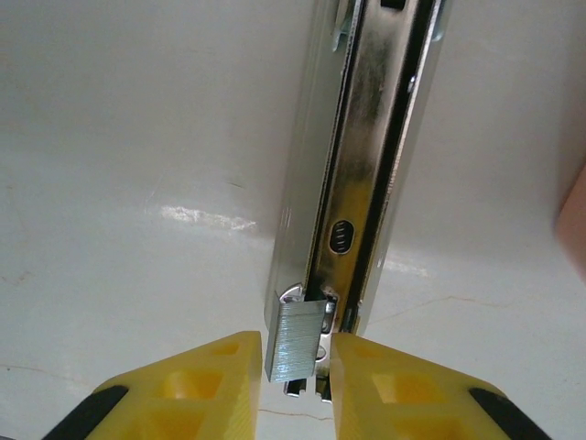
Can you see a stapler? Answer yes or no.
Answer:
Yes.
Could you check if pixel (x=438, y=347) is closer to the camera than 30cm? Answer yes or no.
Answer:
Yes.
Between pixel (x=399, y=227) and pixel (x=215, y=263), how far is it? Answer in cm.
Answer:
6.4cm.
